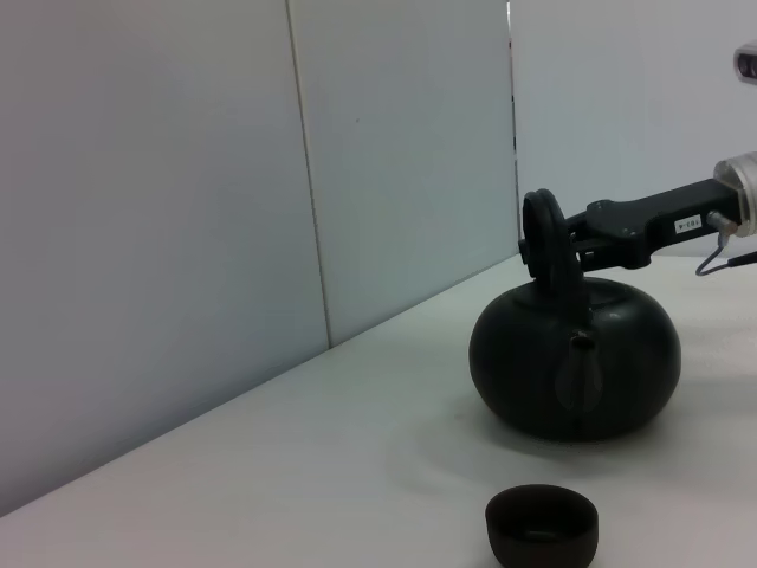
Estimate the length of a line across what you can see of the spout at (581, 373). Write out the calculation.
Actual size ≈ 2.2 cm
Edges: (561, 368), (601, 378)
Size in pixels = √((601 - 561)² + (378 - 368)²) = 41 px
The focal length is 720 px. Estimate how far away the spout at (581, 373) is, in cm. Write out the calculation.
Depth = focal length · actual size / size in pixels = 720 · 2.2 / 41 = 38.6 cm
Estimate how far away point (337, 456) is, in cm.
48.0
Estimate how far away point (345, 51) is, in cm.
68.0
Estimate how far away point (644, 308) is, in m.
0.447
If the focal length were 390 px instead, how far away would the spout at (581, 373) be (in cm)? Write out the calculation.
Depth = focal length · actual size / size in pixels = 390 · 2.2 / 41 = 20.9 cm
